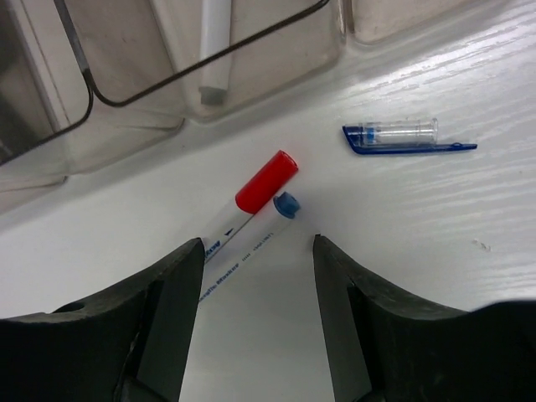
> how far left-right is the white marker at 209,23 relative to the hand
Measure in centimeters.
2.1 centimeters to the left, roughly.
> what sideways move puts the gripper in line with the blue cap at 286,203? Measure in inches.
Should be 0.5 inches to the right.
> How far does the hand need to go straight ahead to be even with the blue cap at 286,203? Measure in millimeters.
The blue cap at 286,203 is 13 millimeters ahead.
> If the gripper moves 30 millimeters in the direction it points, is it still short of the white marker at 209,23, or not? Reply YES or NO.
YES
